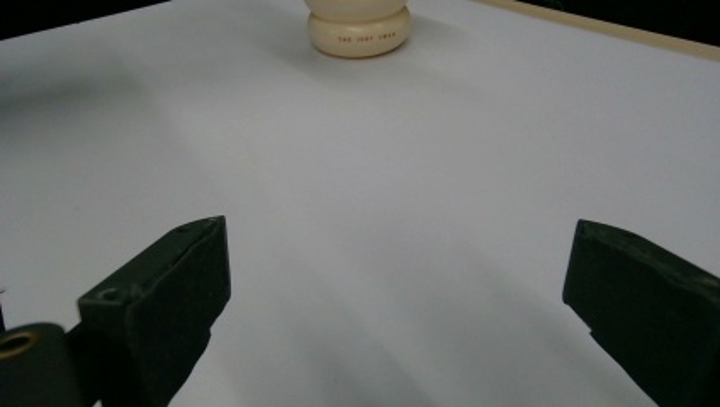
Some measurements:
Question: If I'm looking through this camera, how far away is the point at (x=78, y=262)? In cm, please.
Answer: 19.9 cm

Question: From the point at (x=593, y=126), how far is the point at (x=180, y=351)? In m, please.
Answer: 0.279 m

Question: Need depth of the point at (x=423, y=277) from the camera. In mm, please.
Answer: 177 mm

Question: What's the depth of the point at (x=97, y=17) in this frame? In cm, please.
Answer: 49.7 cm

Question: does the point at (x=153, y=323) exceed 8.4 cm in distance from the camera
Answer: No

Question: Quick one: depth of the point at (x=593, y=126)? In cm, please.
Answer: 25.3 cm

